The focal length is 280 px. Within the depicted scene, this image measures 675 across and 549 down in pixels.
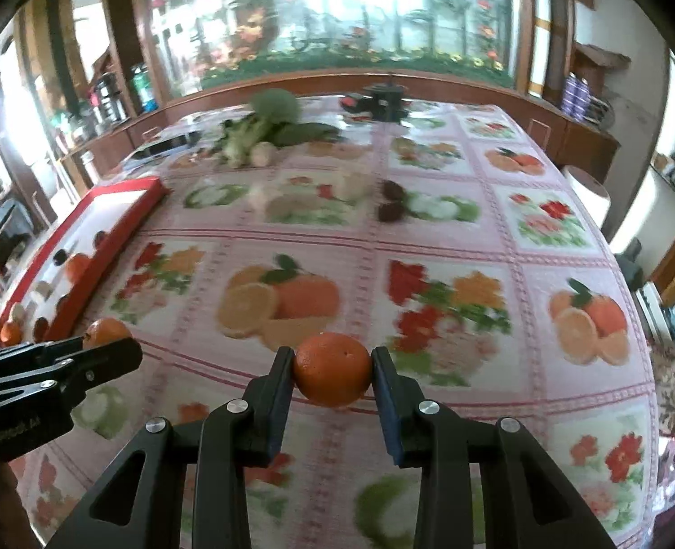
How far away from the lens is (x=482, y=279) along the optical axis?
0.187 meters

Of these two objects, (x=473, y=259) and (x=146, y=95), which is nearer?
(x=473, y=259)

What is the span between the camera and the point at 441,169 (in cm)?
29.4

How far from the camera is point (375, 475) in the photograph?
11.3 cm

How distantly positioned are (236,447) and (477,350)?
147mm

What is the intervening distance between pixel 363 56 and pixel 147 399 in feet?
4.350

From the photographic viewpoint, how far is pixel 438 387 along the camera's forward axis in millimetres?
141

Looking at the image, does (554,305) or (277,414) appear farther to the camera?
(554,305)

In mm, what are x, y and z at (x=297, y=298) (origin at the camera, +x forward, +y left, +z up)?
(189, 28, -16)

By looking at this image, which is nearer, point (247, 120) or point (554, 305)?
point (554, 305)

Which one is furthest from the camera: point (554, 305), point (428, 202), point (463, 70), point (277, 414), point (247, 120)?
point (463, 70)

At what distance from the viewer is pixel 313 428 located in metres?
0.132

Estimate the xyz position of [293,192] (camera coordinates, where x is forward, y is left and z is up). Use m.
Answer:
(0.274, 0.045, 0.085)

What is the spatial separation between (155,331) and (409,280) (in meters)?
0.194

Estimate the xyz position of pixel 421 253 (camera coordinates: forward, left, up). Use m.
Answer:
(0.209, -0.066, 0.016)

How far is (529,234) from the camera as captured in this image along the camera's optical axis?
0.209 meters

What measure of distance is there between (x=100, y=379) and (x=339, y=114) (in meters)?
0.504

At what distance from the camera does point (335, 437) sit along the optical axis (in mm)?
128

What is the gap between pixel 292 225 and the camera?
0.782ft

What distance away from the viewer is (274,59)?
97.1 cm

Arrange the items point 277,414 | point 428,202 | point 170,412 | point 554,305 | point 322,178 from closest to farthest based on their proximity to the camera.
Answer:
1. point 277,414
2. point 170,412
3. point 554,305
4. point 428,202
5. point 322,178

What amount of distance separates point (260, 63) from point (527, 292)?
4.510 ft

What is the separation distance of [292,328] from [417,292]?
8.8cm
